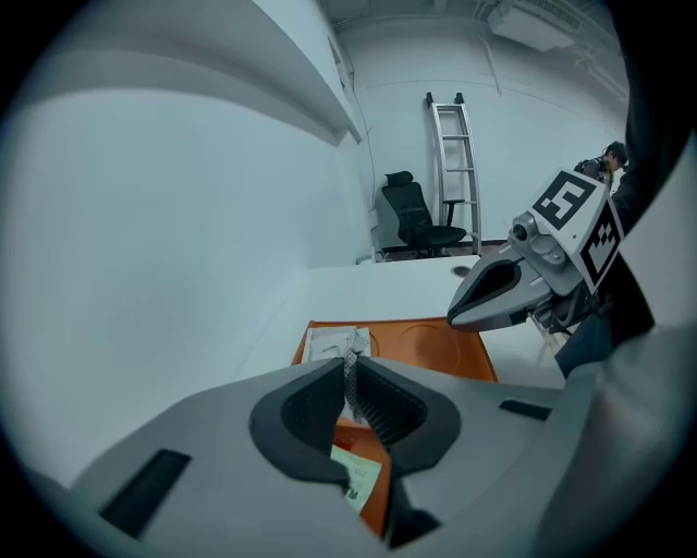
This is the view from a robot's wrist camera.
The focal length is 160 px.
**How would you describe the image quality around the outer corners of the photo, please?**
Dark, with heavy fisheye vignetting.

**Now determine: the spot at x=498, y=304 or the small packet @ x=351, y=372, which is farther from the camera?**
spot at x=498, y=304

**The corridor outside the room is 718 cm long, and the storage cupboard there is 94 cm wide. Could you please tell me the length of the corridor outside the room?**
The corridor outside the room is 718 cm long.

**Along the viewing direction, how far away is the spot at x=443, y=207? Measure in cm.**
167.5

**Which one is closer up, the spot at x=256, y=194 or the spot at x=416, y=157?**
spot at x=256, y=194

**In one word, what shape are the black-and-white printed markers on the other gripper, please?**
Square

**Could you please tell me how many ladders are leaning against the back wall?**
There is one ladder leaning against the back wall.

